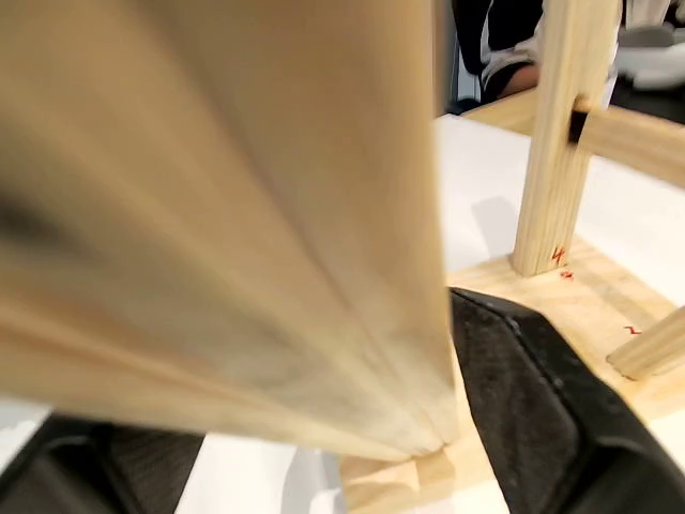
Q: What's the range from the camera to the point at (x=597, y=357)? Answer in m.
A: 0.197 metres.
Q: How far into the scene is the point at (x=580, y=64), counting from the camera? Answer in m.
A: 0.181 metres.
Q: closer one? the point at (x=137, y=245) / the point at (x=550, y=187)
A: The point at (x=137, y=245).
Q: Depth estimate for the point at (x=592, y=126), please. Answer in m.
A: 0.192 metres.
Q: Depth of the point at (x=501, y=469) from the viewer? Answer in m.
A: 0.070 metres.
Q: Say the depth of the point at (x=611, y=357). Answer in m.
A: 0.194 metres.
